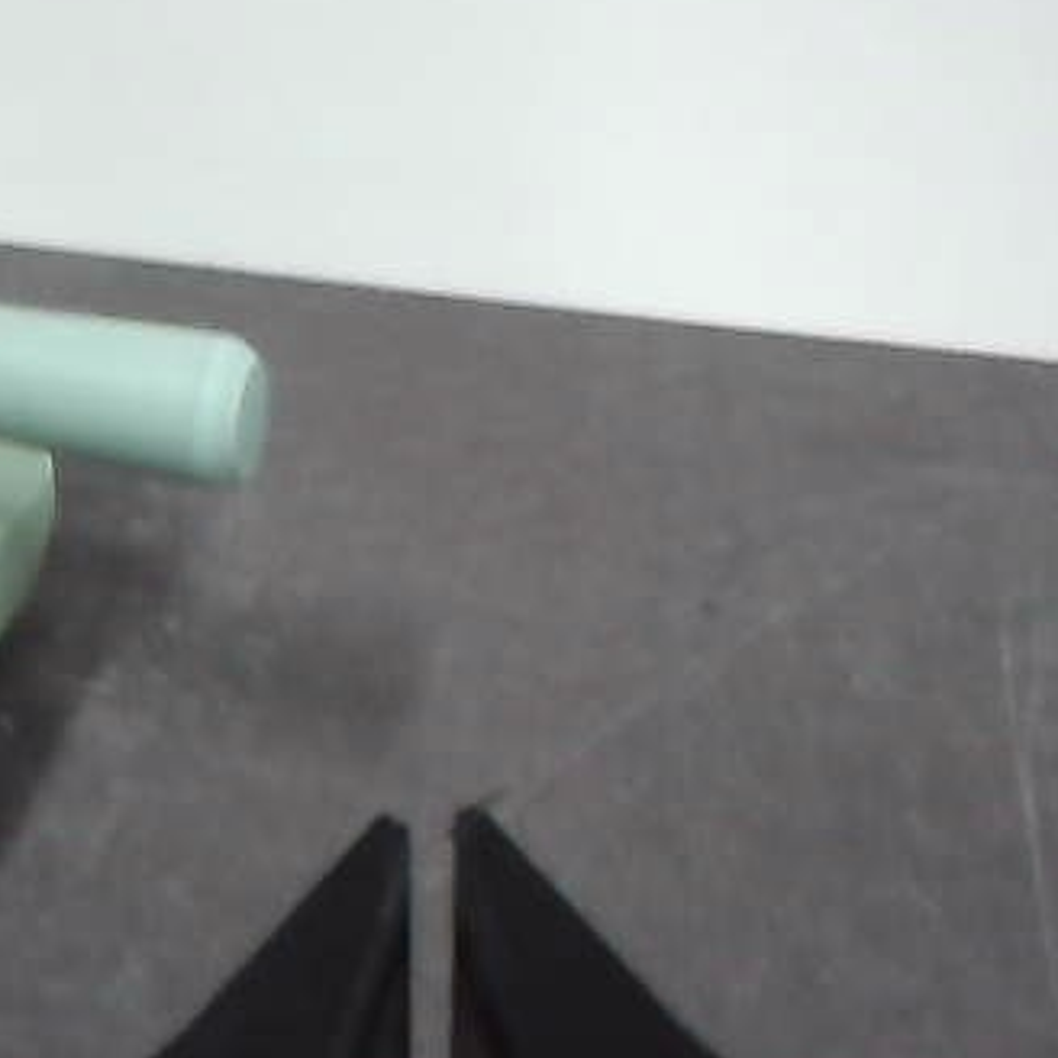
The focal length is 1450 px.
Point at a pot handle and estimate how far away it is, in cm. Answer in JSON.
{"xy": [166, 398], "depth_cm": 29.1}
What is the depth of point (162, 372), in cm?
29.3
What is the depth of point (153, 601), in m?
0.439
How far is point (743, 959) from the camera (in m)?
0.326
